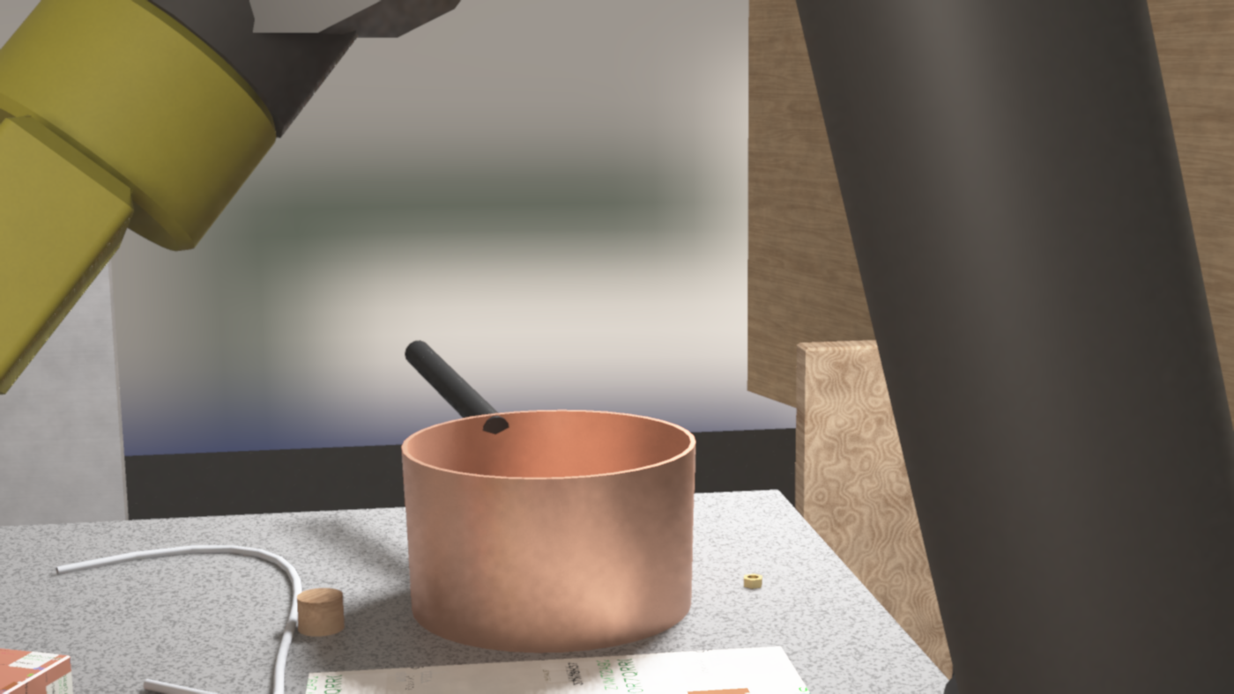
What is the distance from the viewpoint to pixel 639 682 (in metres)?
0.97

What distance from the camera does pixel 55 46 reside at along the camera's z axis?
1.359 feet

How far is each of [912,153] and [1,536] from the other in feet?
3.67

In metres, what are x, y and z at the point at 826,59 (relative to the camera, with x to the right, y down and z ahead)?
(0.045, -0.062, 0.346)

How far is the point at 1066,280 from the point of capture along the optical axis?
32.8cm

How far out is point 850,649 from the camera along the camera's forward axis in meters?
1.02

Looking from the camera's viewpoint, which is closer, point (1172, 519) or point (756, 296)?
point (1172, 519)

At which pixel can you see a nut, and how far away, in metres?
(753, 581), 1.134 metres

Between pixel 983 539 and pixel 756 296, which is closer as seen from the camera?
pixel 983 539

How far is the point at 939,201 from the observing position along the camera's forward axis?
1.087 feet

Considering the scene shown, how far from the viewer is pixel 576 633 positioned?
3.336 ft

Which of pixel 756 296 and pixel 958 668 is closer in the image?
pixel 958 668

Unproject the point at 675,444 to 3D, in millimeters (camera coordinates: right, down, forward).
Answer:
(42, 69, 1133)

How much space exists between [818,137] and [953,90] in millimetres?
5245

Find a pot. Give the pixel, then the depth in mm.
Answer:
[546,530], 1001 mm

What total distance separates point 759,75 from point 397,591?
4.86 metres

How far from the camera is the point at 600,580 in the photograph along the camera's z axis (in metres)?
1.01

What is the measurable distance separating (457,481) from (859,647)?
0.28m

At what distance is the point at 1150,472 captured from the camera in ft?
1.10
